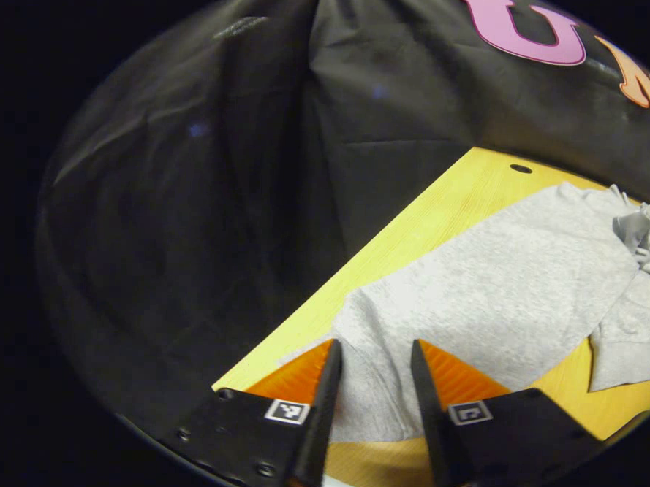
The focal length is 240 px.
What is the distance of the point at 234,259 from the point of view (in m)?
0.462

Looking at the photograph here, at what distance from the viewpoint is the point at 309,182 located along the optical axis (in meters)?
0.645

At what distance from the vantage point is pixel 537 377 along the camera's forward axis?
75 millimetres

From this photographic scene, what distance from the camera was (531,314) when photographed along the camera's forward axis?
0.111 meters

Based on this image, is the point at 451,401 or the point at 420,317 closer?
the point at 451,401

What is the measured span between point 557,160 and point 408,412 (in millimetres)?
680

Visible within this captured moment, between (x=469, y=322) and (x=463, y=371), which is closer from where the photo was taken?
(x=463, y=371)

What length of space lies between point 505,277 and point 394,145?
1.745 feet

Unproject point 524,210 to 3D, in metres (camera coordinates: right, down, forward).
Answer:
(0.238, -0.049, 0.205)

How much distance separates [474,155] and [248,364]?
61.3cm

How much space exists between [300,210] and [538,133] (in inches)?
26.57

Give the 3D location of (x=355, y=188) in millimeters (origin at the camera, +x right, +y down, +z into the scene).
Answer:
(88, -192, 689)

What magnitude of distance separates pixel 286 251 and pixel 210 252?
224 mm

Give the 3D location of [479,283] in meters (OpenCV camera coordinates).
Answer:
(0.118, 0.036, 0.150)

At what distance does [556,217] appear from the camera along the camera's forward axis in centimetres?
18.0

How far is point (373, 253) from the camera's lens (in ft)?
0.743

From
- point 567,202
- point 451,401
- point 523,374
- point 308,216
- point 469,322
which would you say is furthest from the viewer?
point 308,216

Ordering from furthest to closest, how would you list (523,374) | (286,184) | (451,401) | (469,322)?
(286,184) > (469,322) > (523,374) > (451,401)

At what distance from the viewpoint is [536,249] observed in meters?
0.155

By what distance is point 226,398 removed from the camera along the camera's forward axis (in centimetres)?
6.6

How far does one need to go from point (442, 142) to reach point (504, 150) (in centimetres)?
17.4

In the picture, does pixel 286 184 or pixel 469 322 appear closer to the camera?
pixel 469 322

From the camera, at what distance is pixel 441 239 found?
0.223 metres
